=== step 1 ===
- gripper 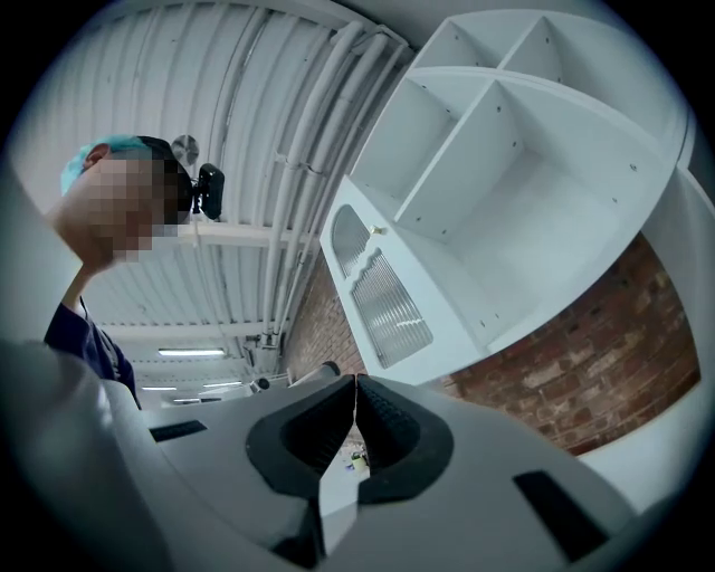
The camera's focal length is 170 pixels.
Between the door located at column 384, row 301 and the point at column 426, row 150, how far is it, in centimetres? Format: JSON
{"value_cm": 60.0}
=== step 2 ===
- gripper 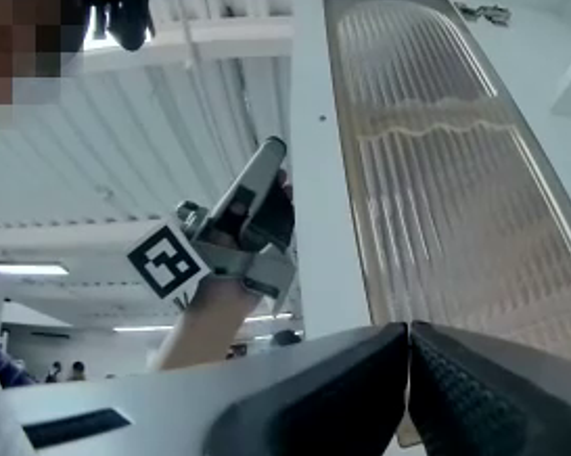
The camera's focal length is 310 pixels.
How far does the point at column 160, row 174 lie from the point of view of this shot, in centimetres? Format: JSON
{"value_cm": 265.7}
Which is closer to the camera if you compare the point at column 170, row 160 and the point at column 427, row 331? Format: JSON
{"value": "point at column 427, row 331"}
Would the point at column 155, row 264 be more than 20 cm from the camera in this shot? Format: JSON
{"value": true}
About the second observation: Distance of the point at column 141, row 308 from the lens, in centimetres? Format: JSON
{"value_cm": 373.9}
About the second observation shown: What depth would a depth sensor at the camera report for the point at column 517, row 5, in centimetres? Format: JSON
{"value_cm": 37.4}
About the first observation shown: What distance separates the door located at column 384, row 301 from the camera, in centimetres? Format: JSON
{"value_cm": 42.2}
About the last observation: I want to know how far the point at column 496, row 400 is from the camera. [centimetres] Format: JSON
{"value_cm": 6.0}
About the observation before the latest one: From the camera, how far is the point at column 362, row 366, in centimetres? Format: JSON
{"value_cm": 100.3}
